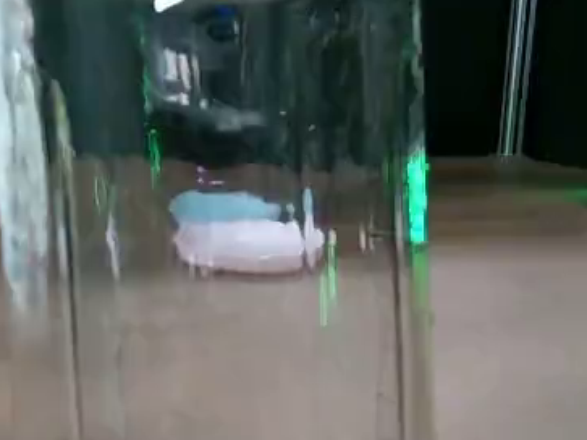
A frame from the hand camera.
Along the camera's viewing axis, the spot at pixel (396, 191) is 10 cm out.
The spot at pixel (181, 262) sits 10 cm from the camera.
Of the spot at pixel (421, 350) and the spot at pixel (523, 165), the camera is farther from the spot at pixel (523, 165).
Measured from the camera, the closer of the spot at pixel (579, 107) and the spot at pixel (165, 160) is the spot at pixel (165, 160).
The spot at pixel (553, 133) is at a depth of 125 cm.
The distance of the spot at pixel (181, 262) from the spot at pixel (421, 350) is about 5 cm.
